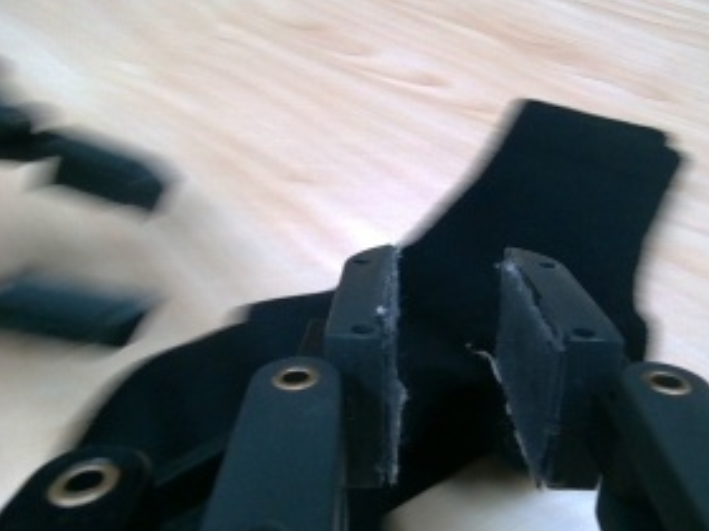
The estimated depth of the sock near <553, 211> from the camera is two hundred twenty millimetres.
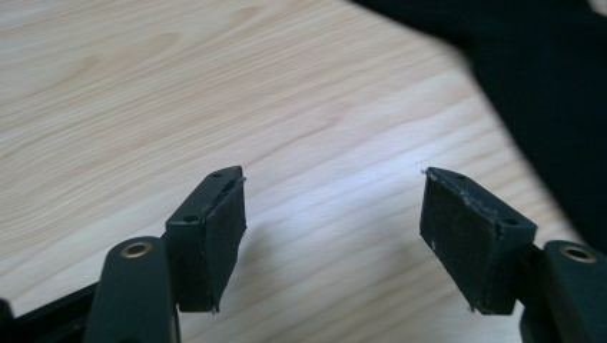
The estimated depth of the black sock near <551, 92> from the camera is one hundred forty-six millimetres.
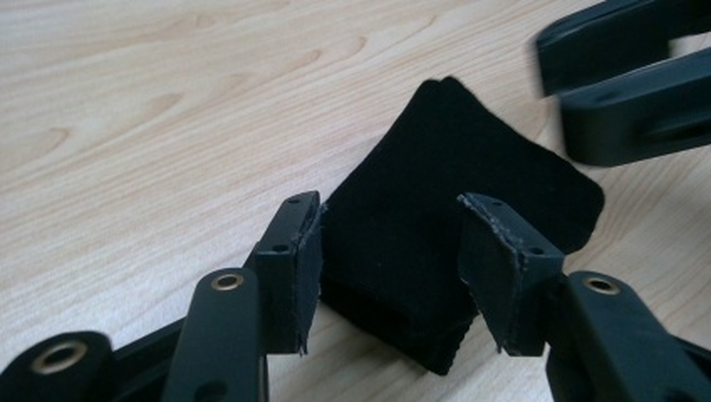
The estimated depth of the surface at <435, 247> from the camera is one hundred six millimetres.
